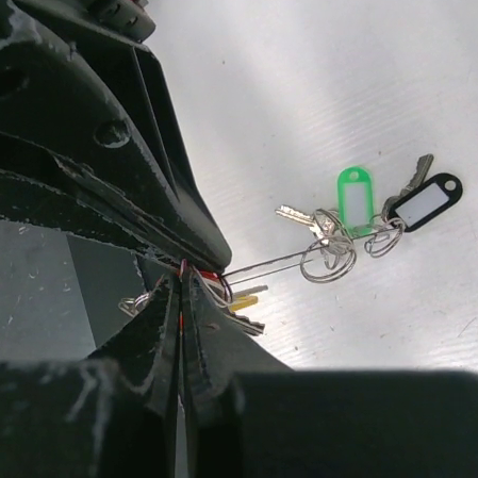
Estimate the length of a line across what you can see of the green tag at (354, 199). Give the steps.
Actual size ~ 4.8 cm
Opposite edges: (353, 166), (357, 235)
Apparent size = sqrt((357 - 353)**2 + (235 - 166)**2) = 69 px
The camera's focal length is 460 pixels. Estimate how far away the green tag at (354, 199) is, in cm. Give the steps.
Depth = focal length * actual size / apparent size = 460 * 4.8 / 69 = 32.0 cm
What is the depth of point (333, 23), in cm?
33.2
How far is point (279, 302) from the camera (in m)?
0.334
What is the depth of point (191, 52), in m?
0.385
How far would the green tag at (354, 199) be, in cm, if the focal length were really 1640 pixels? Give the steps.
Depth = focal length * actual size / apparent size = 1640 * 4.8 / 69 = 114.1 cm
